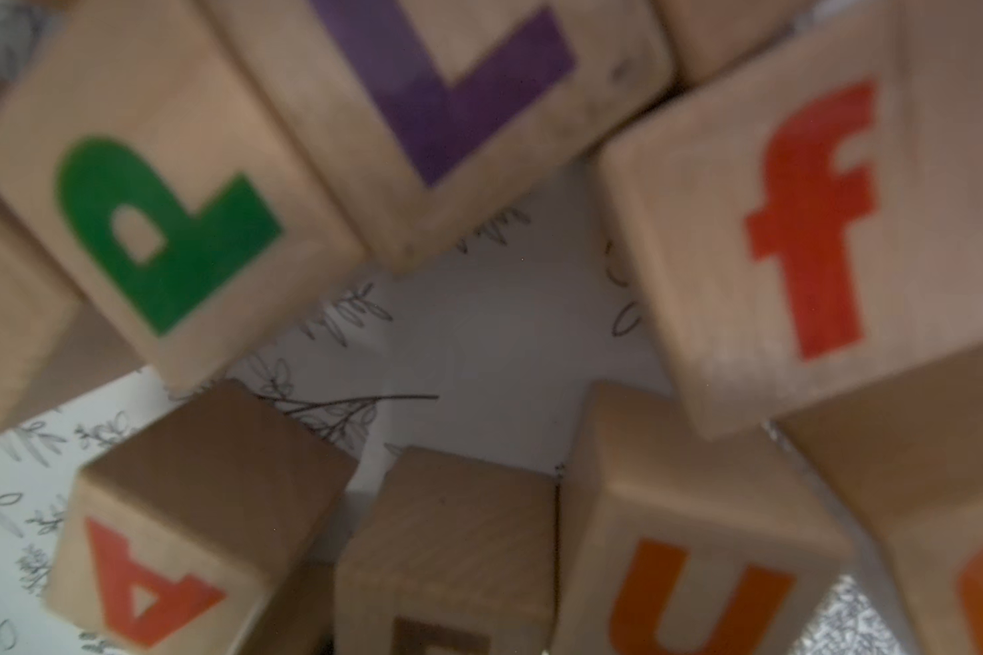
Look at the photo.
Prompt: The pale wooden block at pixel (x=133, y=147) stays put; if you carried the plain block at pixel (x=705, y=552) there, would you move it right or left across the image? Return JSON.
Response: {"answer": "left"}

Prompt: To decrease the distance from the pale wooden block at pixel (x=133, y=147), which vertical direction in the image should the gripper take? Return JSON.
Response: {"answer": "up"}

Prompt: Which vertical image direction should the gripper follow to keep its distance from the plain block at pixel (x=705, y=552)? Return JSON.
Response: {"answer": "down"}

